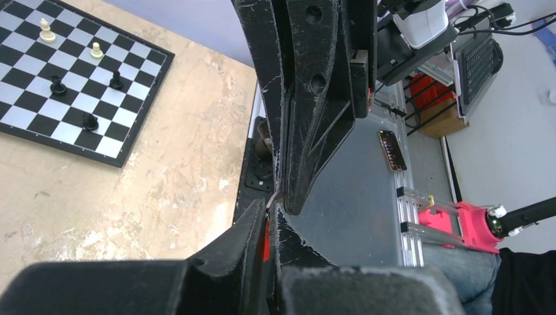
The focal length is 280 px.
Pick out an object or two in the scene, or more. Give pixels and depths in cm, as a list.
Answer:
- chessboard (65, 79): 53.7 cm

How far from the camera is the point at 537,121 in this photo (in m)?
2.180

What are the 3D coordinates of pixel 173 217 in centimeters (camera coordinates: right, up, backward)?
(-21.5, -11.3, -55.3)

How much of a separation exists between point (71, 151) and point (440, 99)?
2.605 m

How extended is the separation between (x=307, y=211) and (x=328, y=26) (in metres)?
0.610

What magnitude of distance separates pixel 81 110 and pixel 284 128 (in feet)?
1.754

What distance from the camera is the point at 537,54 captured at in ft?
7.539

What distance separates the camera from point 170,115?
63.5 centimetres

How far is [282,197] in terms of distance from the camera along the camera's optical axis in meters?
0.172

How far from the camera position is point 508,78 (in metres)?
2.440

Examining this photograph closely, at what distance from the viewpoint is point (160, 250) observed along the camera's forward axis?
0.519 metres

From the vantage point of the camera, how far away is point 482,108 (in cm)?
256.9

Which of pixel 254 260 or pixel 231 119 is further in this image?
pixel 231 119

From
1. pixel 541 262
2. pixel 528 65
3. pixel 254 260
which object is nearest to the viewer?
pixel 254 260

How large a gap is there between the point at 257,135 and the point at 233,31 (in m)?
0.291

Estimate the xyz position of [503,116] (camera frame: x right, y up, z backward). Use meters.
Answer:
(1.908, 0.374, -2.399)

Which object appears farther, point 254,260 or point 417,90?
point 417,90

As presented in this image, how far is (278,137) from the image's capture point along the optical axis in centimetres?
16.5
